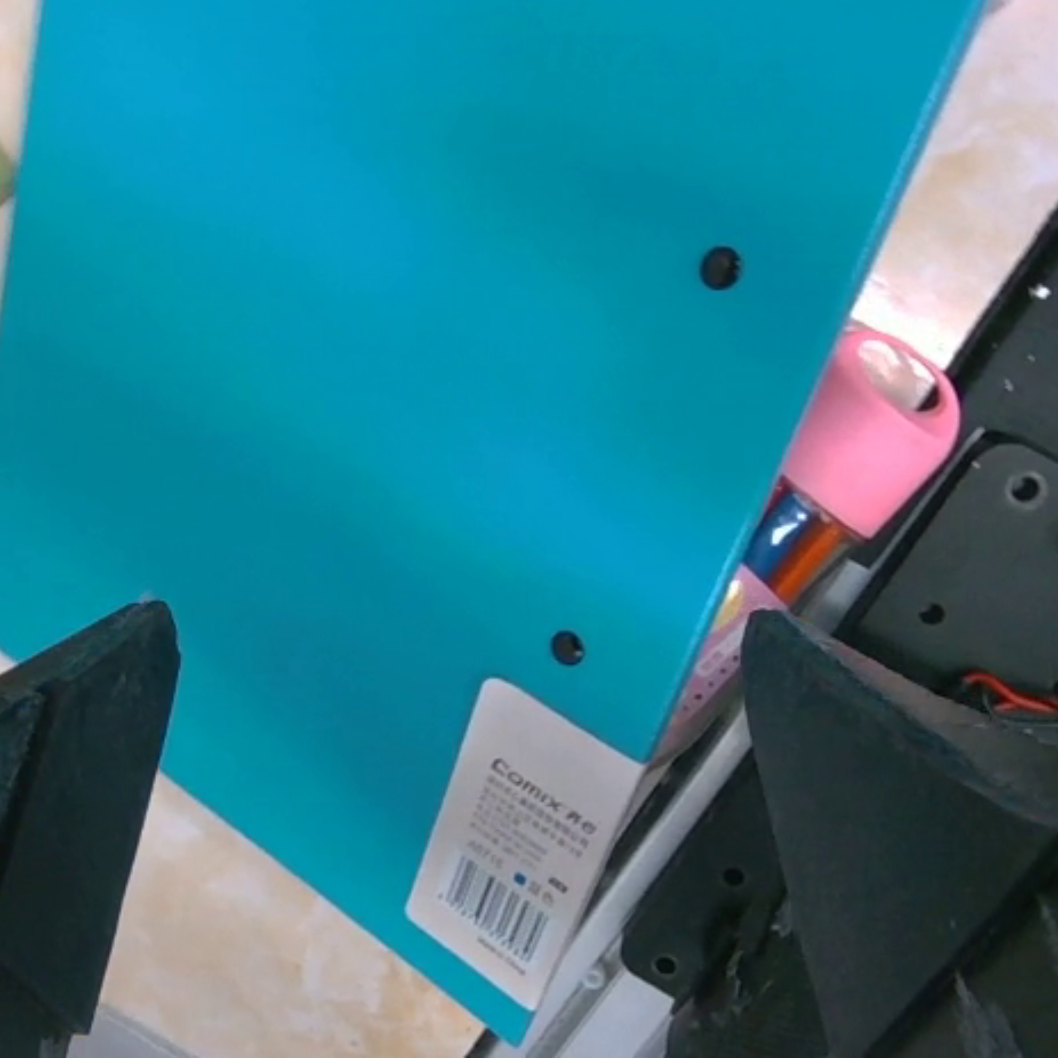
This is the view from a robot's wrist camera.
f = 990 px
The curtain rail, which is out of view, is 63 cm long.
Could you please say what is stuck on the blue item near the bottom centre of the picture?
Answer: A white barcode label
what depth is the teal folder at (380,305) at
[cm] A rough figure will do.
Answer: 23 cm
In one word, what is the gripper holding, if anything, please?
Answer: Nothing
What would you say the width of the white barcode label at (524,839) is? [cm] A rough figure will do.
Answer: 4 cm
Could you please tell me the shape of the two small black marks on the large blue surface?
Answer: Round
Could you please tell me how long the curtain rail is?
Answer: 63 cm
